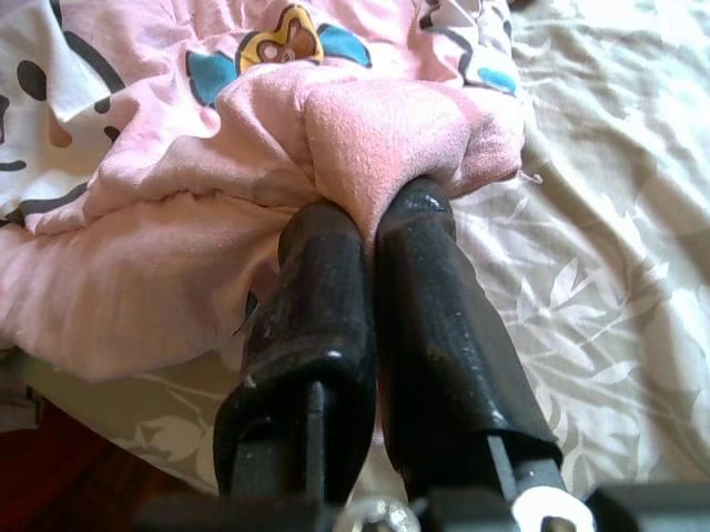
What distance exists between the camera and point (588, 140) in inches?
13.39

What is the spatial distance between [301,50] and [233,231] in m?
0.252

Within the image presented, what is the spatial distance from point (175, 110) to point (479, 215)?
0.737 ft

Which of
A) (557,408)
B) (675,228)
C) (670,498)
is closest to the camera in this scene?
(670,498)

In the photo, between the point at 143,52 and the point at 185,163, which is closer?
the point at 185,163

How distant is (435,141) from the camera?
3.30 inches

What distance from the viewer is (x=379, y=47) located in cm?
33.7

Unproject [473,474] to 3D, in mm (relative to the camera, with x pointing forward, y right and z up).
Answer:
(67, 19, -33)

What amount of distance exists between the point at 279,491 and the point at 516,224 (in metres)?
0.295

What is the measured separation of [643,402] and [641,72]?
0.272m

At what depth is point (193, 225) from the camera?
0.117 m

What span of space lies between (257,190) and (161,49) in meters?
0.271

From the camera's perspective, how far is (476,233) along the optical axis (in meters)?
0.318

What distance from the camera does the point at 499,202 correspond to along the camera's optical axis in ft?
1.076

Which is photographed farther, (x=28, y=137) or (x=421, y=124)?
(x=28, y=137)

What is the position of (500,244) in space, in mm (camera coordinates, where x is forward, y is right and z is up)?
(314, 109, 12)

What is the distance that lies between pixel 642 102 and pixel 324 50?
261 mm

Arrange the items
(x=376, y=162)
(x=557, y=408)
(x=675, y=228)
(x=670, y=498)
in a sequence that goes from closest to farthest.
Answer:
(x=670, y=498), (x=376, y=162), (x=557, y=408), (x=675, y=228)

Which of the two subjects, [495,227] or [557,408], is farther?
[495,227]

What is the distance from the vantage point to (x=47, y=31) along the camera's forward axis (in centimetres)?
27.8

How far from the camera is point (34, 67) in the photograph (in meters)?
0.278

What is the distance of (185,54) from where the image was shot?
315 mm

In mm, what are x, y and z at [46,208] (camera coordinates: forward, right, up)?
(268, -185, 32)
